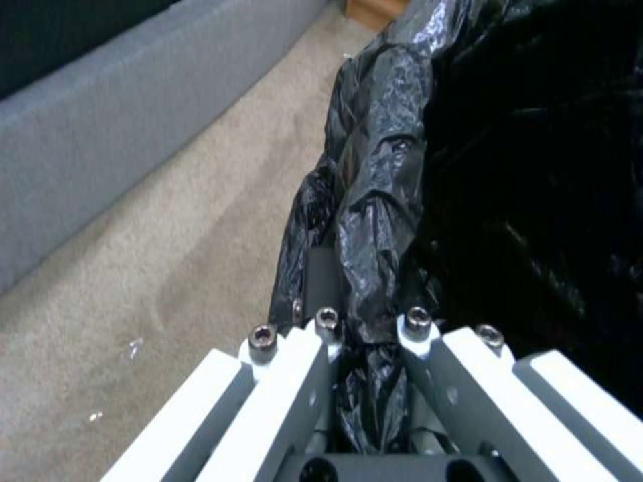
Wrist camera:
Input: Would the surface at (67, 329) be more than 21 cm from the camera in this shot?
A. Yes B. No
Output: A.
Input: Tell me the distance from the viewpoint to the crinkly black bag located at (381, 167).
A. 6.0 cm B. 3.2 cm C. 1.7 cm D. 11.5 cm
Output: D.
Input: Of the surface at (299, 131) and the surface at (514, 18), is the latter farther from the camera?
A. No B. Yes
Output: A.
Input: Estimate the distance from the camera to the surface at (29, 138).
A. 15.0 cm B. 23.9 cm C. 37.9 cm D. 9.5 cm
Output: C.
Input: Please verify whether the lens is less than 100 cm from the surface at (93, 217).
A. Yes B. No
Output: A.
